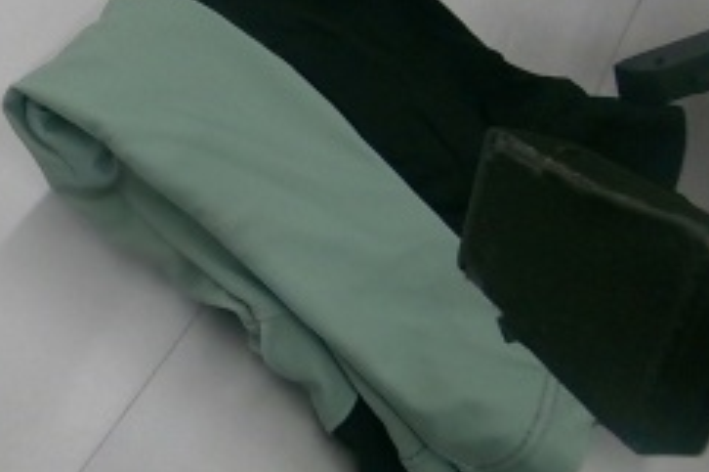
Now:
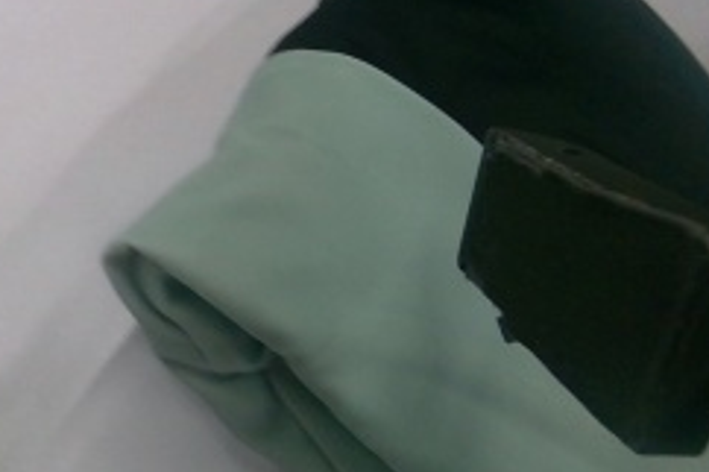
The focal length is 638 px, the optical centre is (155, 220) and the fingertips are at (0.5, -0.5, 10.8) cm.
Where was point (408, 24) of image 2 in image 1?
out of view
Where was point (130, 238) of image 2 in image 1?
[20, 87]
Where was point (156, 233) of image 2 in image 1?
[40, 82]
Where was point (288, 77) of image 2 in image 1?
out of view
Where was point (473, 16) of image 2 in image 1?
out of view
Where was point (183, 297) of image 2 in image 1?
[56, 126]
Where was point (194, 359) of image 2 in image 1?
[69, 176]
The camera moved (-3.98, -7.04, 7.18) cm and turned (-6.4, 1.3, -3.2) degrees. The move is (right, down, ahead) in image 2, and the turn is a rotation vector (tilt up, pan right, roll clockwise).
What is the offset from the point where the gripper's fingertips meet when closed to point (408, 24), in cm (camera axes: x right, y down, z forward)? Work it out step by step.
In image 1: out of view, so can't triangulate
Depth ≈ 15.1 cm
Right of the camera = (x - centre x) · depth / focal length = (408 - 155) · 15.1 / 638 = 6.0 cm
Down from the camera = (y - centre y) · depth / focal length = (24 - 220) · 15.1 / 638 = -4.6 cm
From the fingertips = (right, down, depth) - fingertips = (6.0, -4.6, 15.1) - (0.5, -0.5, 10.8) = (5.5, -4.1, 4.3) cm
Between the fingers? no
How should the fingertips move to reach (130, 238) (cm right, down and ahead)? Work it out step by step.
In image 1: (20, 87)
Lens distortion: small
Without the rotation = (20, 87) rotated by (6.4, -1.3, 3.2) degrees = (10, 2)
Disparity in y = 2 - 238 = -236 px
Pixels from centre = 2 - 220 = -218 px
Depth = (focal length · move down - pixels from centre · move ahead) / disparity = (638 · (-7.04) - (-218) · 7.18) / (-236) = (-4491.52 - (-1565.24)) / (-236) = -2926.28 / (-236) = 12.4 cm
Right of the camera = (x - centre x) · depth / focal length = (130 - 155) · 12.4 / 638 = -0.5 cm
Down from the camera = (y - centre y) · depth / focal length = (238 - 220) · 12.4 / 638 = 0.3 cm
From the fingertips = (right, down, depth) - fingertips = (-0.5, 0.3, 12.4) - (0.5, -0.5, 10.8) = (-1.0, 0.8, 1.6) cm
Between the fingers? maybe
